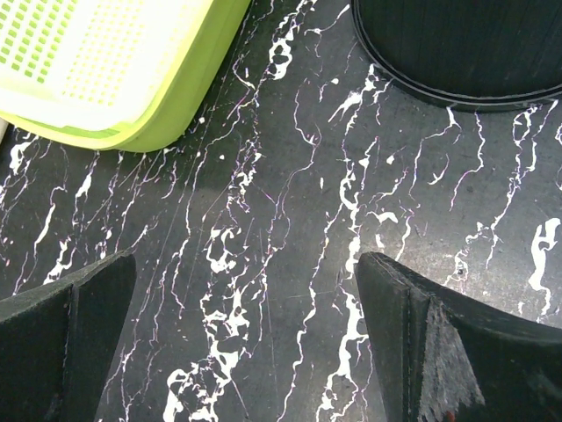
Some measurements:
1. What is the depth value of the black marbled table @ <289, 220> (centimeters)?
approximately 33.4 centimeters
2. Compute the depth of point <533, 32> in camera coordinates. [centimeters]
approximately 22.9 centimeters
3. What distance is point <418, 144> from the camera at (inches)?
approximately 12.3 inches
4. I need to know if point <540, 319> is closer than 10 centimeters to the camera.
no
